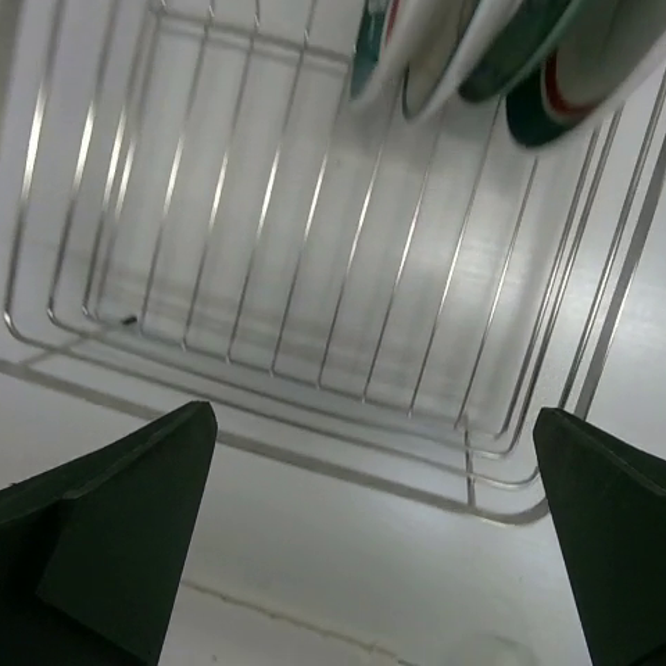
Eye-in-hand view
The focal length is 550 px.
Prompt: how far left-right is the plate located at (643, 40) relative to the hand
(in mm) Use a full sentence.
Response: The lateral move that lines the hand up with the plate located at (643, 40) is 96 millimeters to the right.

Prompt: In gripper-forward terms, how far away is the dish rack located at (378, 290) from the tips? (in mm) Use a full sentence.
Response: The approach-axis offset between the TCP and the dish rack located at (378, 290) is 177 millimeters.

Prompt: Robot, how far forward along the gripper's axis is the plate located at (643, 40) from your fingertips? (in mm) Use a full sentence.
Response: The approach-axis offset between the TCP and the plate located at (643, 40) is 121 millimeters.

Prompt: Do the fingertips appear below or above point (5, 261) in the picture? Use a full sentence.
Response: The fingertips appear below point (5, 261) in the picture.

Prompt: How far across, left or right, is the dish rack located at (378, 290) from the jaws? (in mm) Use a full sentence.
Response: To line the gripper up with the dish rack located at (378, 290), it needs to move 3 millimeters to the right.

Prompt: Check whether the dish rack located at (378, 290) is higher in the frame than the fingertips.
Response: Yes.

